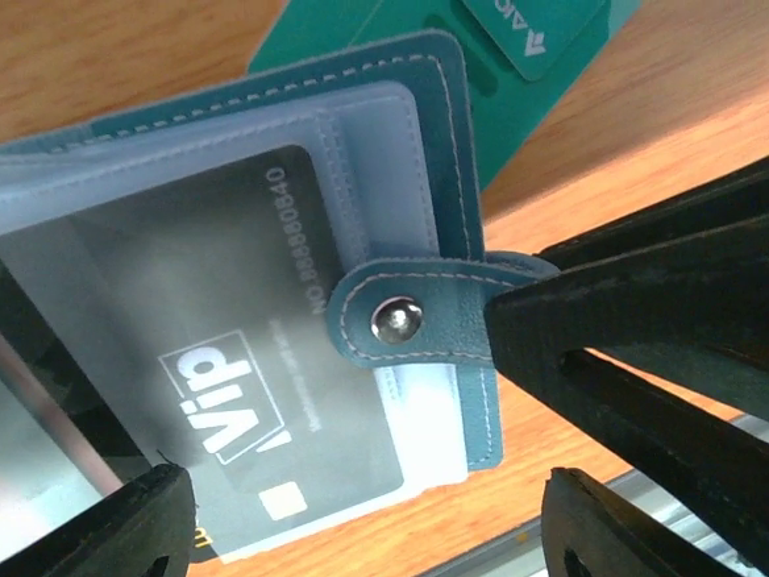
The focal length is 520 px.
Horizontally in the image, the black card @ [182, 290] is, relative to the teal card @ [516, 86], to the left.
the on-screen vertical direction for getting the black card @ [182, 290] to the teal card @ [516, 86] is up
